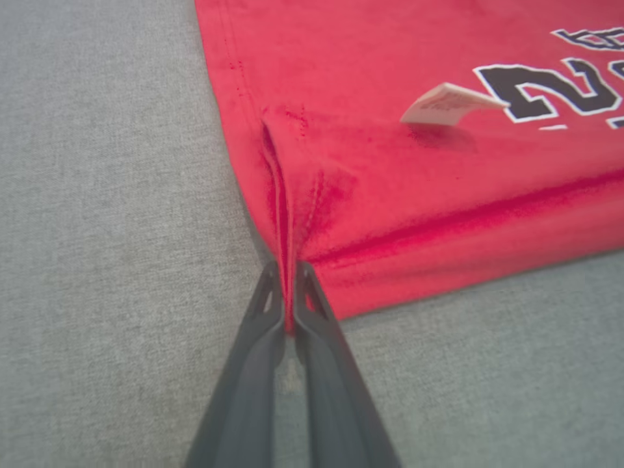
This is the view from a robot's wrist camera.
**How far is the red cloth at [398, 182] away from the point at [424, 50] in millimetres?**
Approx. 98 millimeters

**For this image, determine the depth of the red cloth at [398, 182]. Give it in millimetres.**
Approx. 139 millimeters

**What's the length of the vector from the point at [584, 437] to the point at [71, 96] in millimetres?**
Approx. 273 millimeters

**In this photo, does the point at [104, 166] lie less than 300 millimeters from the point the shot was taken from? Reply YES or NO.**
YES

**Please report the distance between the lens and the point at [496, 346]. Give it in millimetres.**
Approx. 123 millimeters

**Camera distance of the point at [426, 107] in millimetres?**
Approx. 144 millimeters

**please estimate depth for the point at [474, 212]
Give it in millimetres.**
Approx. 137 millimeters

